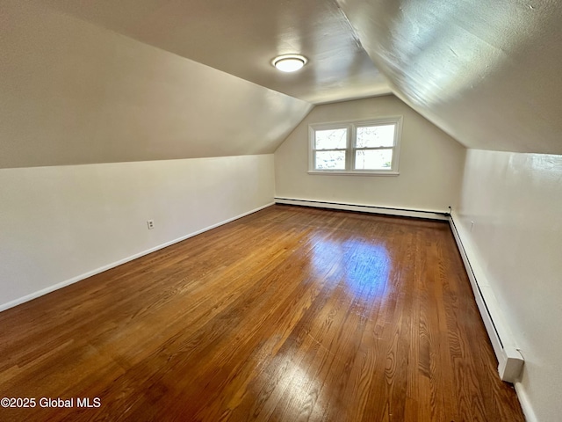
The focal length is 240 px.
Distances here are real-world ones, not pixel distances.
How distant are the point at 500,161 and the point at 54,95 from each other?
11.7 feet

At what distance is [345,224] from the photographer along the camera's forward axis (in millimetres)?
4332

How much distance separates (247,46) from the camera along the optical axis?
2.00 metres

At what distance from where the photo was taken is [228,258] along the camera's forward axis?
3.14 meters

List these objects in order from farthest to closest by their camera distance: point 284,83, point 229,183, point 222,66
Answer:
point 229,183 > point 284,83 > point 222,66

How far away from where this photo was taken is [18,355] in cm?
172

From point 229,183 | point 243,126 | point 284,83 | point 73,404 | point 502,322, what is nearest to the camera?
point 73,404

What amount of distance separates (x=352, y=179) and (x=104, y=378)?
465cm

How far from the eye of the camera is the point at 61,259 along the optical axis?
8.34 ft

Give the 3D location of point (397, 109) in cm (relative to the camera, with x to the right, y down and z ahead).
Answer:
(206, -179, 430)

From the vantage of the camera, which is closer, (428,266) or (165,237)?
(428,266)

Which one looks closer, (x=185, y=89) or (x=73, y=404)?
(x=73, y=404)

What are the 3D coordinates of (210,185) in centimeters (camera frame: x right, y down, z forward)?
(-123, -45, 424)

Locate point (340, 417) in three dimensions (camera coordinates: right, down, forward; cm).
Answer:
(30, 106, 125)

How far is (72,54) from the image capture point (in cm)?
160

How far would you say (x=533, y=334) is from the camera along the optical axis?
1269 mm

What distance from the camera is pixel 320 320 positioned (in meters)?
1.96

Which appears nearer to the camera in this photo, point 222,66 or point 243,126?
point 222,66

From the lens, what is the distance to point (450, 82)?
1347 mm

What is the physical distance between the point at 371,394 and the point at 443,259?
216 centimetres

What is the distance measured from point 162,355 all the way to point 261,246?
6.40ft

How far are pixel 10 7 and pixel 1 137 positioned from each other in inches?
42.0

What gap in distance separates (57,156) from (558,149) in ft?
11.7
